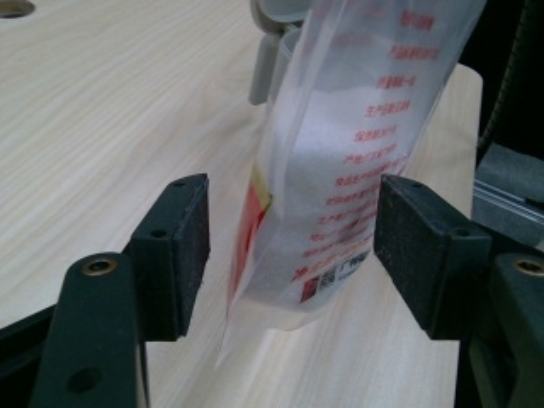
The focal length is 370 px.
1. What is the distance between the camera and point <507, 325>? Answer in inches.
2.5 inches.
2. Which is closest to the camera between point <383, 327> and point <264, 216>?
Point <264, 216>.
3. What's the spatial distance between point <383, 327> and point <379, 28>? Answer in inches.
7.3 inches.
